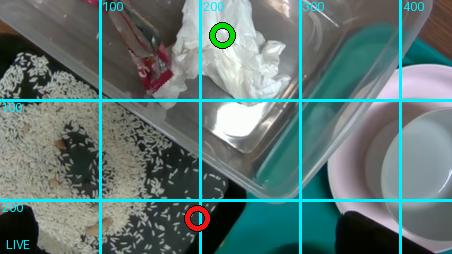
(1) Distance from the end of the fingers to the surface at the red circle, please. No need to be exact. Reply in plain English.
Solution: approx 0.24 m
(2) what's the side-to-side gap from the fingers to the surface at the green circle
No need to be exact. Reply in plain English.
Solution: 0.03 m to the right.
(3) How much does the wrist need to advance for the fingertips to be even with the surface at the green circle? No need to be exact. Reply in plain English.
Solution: 0.19 m in the pointing direction.
